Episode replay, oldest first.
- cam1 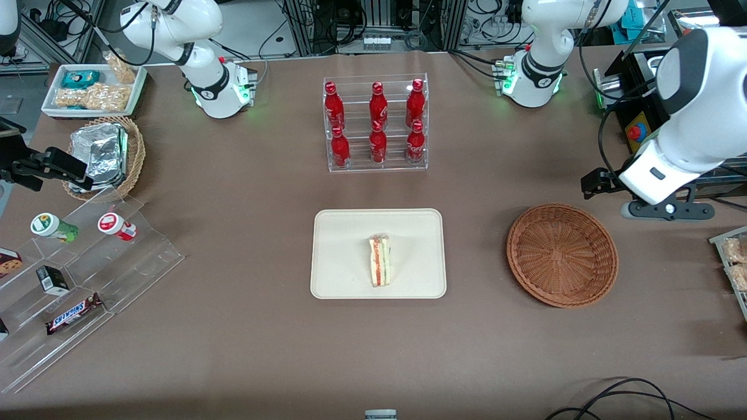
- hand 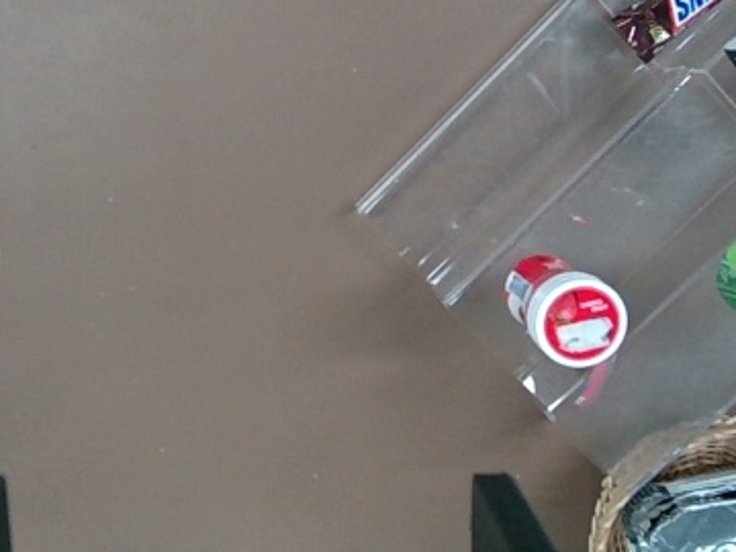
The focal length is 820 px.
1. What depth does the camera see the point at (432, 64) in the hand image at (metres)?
0.595 meters
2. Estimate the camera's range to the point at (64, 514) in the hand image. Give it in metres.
0.662 meters
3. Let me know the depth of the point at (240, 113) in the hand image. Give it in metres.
0.597 meters
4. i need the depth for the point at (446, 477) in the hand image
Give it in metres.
0.671 meters
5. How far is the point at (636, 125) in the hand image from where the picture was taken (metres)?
0.608 meters
